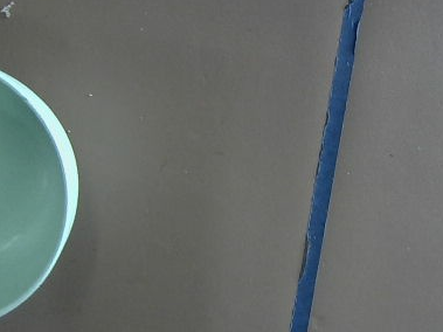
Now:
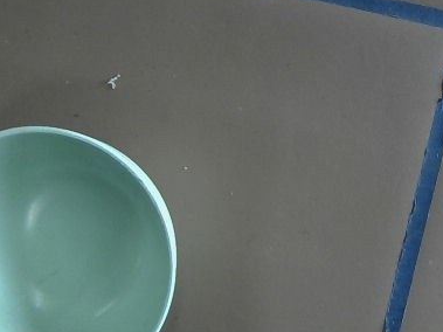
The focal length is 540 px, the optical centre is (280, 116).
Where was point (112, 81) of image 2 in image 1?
[6, 9]
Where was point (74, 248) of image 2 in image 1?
out of view
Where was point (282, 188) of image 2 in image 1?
[192, 109]
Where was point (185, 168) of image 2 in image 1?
[90, 96]
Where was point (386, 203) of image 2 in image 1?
[299, 117]
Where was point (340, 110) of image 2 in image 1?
[245, 24]
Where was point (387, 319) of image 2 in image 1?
[309, 235]
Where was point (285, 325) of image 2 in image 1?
[207, 248]
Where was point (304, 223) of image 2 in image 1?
[217, 144]
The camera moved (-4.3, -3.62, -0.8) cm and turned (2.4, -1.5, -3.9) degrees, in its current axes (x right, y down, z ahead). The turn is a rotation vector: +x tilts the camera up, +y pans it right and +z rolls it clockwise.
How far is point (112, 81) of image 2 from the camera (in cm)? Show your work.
In image 1: (6, 9)
Lens distortion: small
With the camera's turn undone = (6, 9) rotated by (-2.4, 1.5, 3.9) degrees = (33, 16)
Parallax in x = 33 - 112 = -79 px
Pixels from centre = 33 - 280 = -247 px
Depth = (focal length * move right - pixels from centre * move ahead) / parallax = (540 * (-4.3) - (-247) * (-0.8)) / (-79) = (-2322 - 197.6) / (-79) = -2519.6 / (-79) = 31.9 cm
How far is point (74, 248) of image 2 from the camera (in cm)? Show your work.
In image 1: out of view, so can't triangulate
Depth by eye: about 30.8 cm
